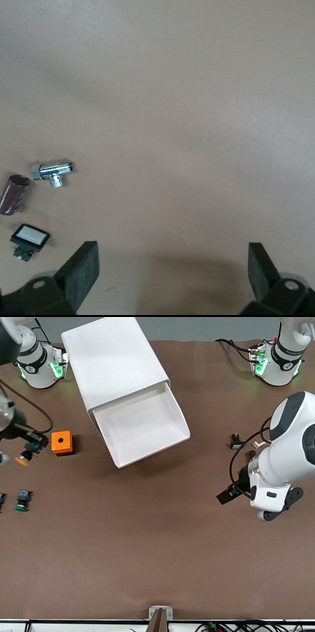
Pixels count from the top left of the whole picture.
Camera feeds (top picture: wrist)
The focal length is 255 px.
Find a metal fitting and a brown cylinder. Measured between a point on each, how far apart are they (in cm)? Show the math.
Metal fitting: pixel (52, 172), depth ≈ 39.4 cm
Brown cylinder: pixel (13, 193), depth ≈ 39.2 cm
Offset across the image ≈ 7.0 cm
Depth offset = 39.4 − 39.2 = 0.2 cm
Straight-line distance = √(offset across the image² + depth offset²) = √(7.0² + 0.2²) = 7.0 cm
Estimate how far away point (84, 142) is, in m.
0.40
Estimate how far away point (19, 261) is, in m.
0.46
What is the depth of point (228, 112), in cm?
41.3
